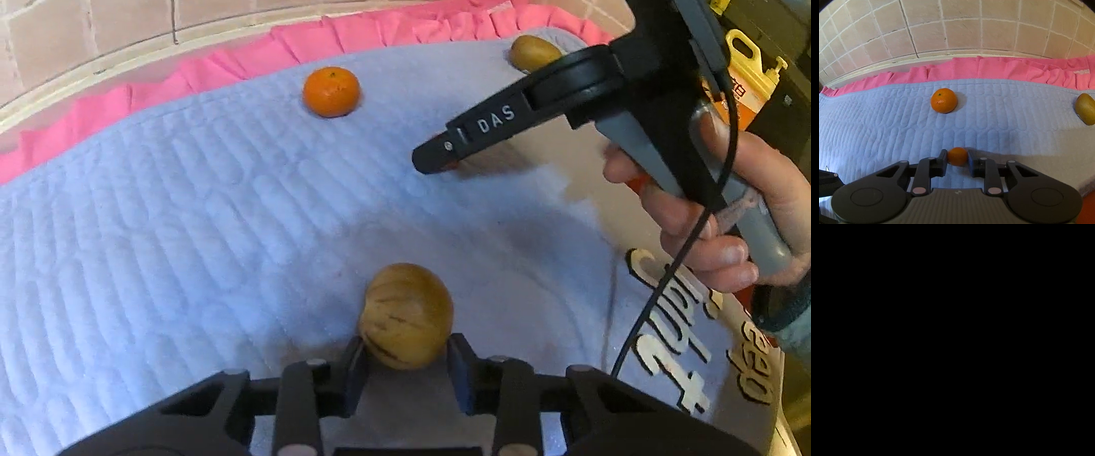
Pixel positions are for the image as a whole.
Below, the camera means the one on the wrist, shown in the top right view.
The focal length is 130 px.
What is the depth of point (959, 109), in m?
0.208
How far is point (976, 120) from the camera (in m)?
0.196
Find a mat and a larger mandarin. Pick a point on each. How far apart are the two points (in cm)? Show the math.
Mat: at (870, 129), depth: about 20.4 cm
Larger mandarin: at (943, 100), depth: about 19.0 cm
Offset in the image plane: about 15.2 cm
Depth offset = 20.4 - 19.0 = 1.4 cm
Distance = sqrt(offset in the image plane^2 + depth offset^2) = sqrt(15.2^2 + 1.4^2) = 15.3 cm
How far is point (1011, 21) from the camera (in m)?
0.179
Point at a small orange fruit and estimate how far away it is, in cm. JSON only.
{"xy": [958, 156], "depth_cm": 13.4}
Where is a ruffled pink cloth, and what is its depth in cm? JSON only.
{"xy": [974, 68], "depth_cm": 24.1}
